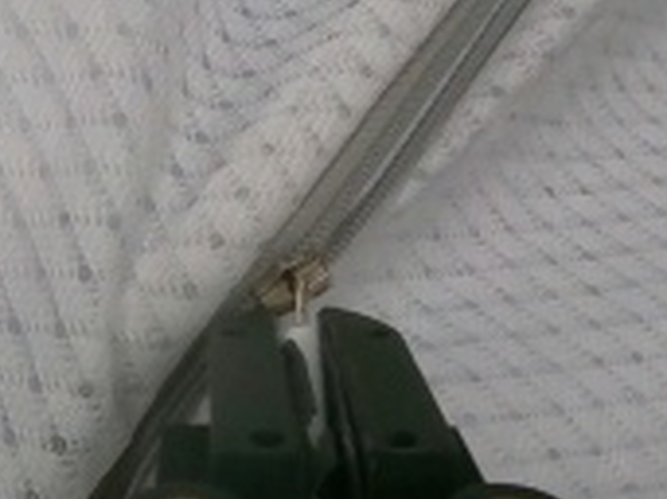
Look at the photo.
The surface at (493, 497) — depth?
7.2 cm
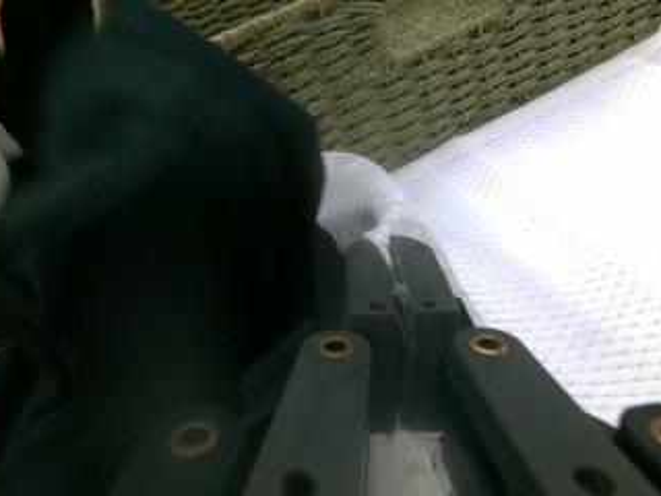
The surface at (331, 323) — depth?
8.5 cm
